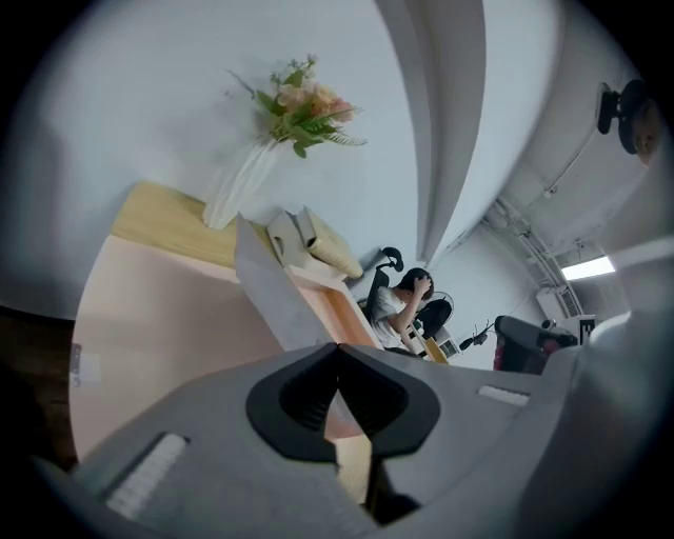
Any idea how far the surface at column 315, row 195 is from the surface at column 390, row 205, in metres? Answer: They're about 0.440 m apart.
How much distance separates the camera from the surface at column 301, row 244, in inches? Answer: About 14.8 in.
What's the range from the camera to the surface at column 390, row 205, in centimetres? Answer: The depth is 74.4 cm.
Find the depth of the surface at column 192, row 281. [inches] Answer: Maybe 7.4 in.
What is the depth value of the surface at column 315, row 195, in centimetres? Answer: 47.1 cm, roughly.
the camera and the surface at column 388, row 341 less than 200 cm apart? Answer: Yep
